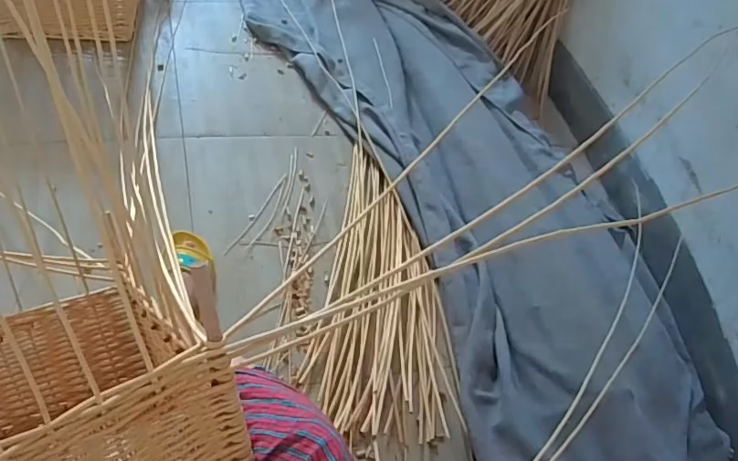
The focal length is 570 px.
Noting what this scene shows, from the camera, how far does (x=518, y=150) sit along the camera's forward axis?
54.48 inches

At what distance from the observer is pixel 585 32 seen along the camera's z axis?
1.509 meters

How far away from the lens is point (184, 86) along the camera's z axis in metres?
1.308

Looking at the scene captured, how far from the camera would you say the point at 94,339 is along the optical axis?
0.792 metres

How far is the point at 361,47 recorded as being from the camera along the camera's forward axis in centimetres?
150.2

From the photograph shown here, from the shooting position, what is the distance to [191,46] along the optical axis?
4.582ft

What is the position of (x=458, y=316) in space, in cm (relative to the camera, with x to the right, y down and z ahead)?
(18.7, 16.9, 112.7)

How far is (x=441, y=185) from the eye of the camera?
1280 millimetres

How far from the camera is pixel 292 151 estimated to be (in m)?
1.270

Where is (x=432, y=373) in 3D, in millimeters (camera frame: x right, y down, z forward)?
(130, 264, 1045)

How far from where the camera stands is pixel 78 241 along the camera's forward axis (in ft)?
3.098
